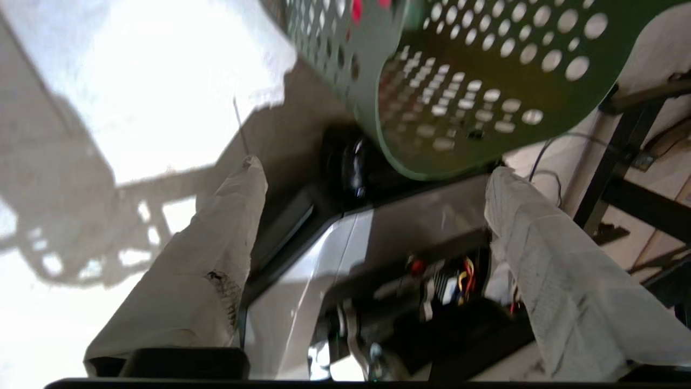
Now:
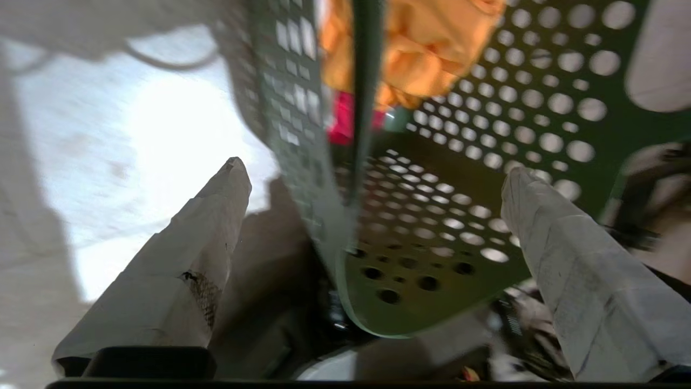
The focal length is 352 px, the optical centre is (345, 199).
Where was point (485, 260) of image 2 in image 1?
[492, 130]
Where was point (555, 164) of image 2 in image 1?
[572, 38]
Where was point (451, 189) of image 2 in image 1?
[463, 77]
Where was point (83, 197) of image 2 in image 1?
[109, 75]
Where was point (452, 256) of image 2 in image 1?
[464, 126]
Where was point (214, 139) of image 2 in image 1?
[233, 23]
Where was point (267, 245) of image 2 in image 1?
[283, 141]
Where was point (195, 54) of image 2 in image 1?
out of view
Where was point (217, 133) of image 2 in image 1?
[236, 16]
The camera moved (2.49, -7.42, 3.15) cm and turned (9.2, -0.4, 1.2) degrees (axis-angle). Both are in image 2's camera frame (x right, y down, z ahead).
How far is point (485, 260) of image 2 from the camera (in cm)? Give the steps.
Match in image 1: (492, 130)
Lens distortion: small
Without the rotation = (492, 130) rotated by (-9.2, 0.4, -1.2) degrees = (491, 184)
Shift in y = 184 − 260 = -76 px
Pixels from centre = 184 − 199 = -15 px
Depth = (focal length × move down − pixels from centre × move ahead) / shift = (352 × (-7.42) − (-15) × 3.15) / (-76) = (-2611.84 − (-47.25)) / (-76) = -2564.59 / (-76) = 33.7 cm
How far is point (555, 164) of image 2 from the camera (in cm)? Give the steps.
Match in image 1: (572, 38)
Lens distortion: small
Without the rotation = (572, 38) rotated by (-9.2, 0.4, -1.2) degrees = (560, 97)
Shift in y = 97 − 164 = -67 px
Pixels from centre = 97 − 199 = -102 px
Depth = (focal length × move down − pixels from centre × move ahead) / shift = (352 × (-7.42) − (-102) × 3.15) / (-67) = (-2611.84 − (-321.3)) / (-67) = -2290.54 / (-67) = 34.2 cm
